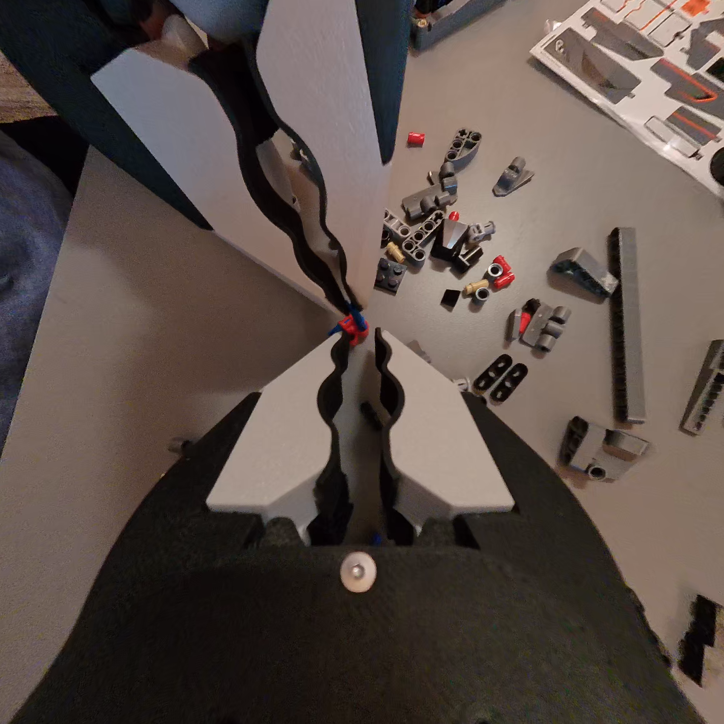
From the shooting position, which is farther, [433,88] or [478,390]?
[433,88]

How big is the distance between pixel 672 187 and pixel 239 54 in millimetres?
224

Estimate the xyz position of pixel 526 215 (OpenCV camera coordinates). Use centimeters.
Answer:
(9.4, -8.4, 17.4)

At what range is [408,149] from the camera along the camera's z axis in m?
0.187

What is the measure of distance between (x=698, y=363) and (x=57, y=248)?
0.404 metres

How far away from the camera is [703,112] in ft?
0.568

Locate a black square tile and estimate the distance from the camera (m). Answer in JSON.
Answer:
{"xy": [450, 298], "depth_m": 0.164}

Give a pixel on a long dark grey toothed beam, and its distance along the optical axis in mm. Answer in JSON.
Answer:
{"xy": [626, 325], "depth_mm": 151}

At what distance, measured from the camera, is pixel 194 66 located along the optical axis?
71 millimetres

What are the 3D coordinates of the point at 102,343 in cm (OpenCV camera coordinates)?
(-15.3, -1.1, 17.9)

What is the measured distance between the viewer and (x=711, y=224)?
0.164m

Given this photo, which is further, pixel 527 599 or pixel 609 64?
pixel 609 64

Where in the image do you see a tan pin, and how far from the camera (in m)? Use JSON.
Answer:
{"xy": [476, 287], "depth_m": 0.163}

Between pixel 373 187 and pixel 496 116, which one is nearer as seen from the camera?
pixel 373 187

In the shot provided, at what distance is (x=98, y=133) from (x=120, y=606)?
4.24 inches

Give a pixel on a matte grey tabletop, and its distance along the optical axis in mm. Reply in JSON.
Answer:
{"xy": [156, 313], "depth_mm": 180}

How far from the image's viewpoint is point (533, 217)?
173 millimetres

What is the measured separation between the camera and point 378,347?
126 mm

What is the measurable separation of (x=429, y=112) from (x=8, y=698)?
0.386 meters

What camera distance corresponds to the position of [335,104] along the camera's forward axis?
77 millimetres

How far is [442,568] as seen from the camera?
1.97 inches
